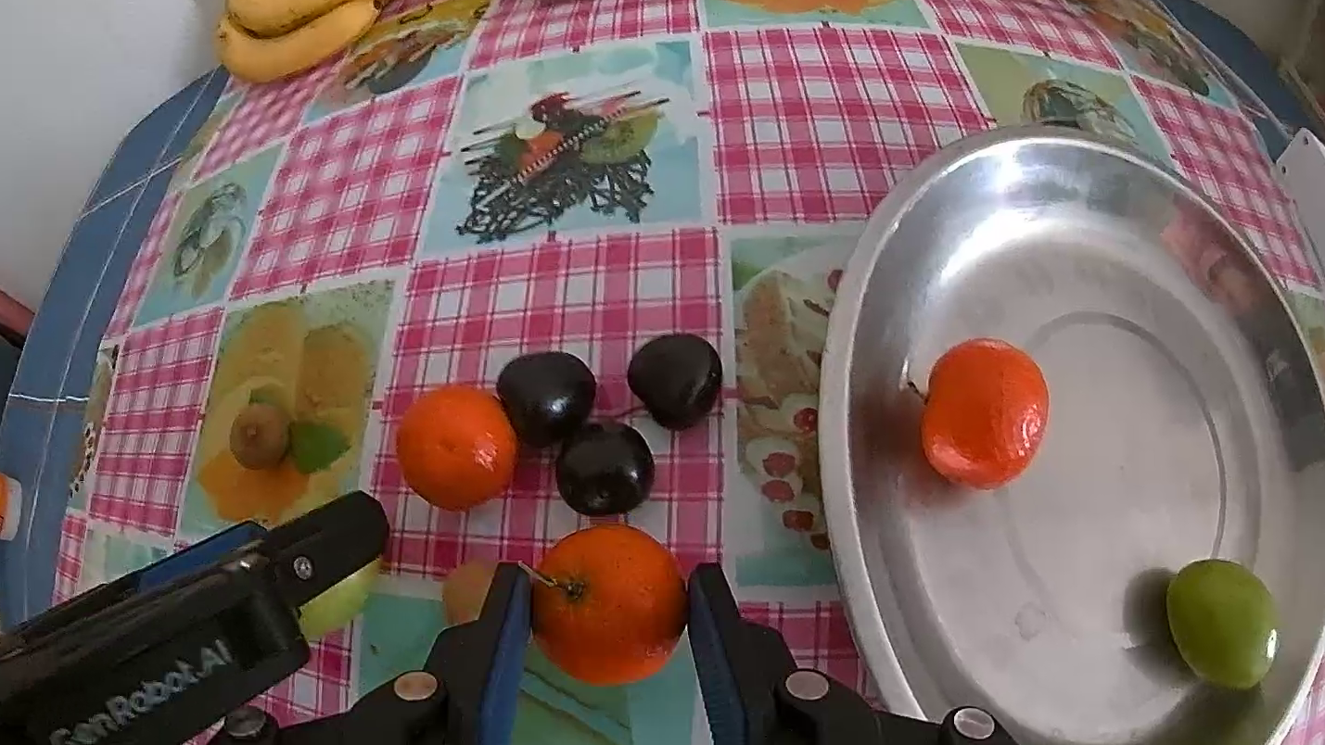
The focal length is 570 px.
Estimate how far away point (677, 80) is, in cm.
21.2
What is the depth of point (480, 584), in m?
0.147
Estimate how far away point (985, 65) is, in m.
0.177
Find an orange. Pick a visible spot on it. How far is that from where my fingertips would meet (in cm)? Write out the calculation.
Where the fingertips would meet: at (607, 590), depth ≈ 12.9 cm
Orange: at (458, 443), depth ≈ 15.4 cm
Ahead = object depth - fingertip depth = 15.4 - 12.9 = 2.5 cm
Right of the fingertips ≈ -4.1 cm
Down from the fingertips ≈ -3.4 cm
Straight-line distance = sqrt(ahead^2 + right^2 + down^2) = sqrt(2.5^2 + (-4.1)^2 + (-3.4)^2) = 5.9 cm
